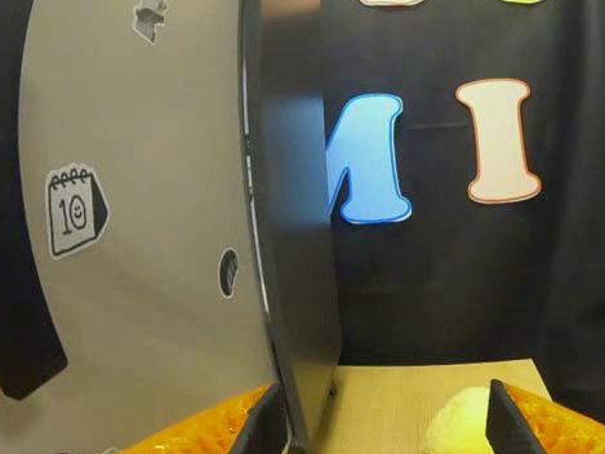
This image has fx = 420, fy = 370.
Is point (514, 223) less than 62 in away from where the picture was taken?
yep

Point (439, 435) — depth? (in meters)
0.50 m

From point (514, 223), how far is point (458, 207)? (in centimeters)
13 cm

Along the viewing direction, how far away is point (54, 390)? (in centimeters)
16 cm

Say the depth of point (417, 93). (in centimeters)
81 cm

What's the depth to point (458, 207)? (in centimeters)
82 cm

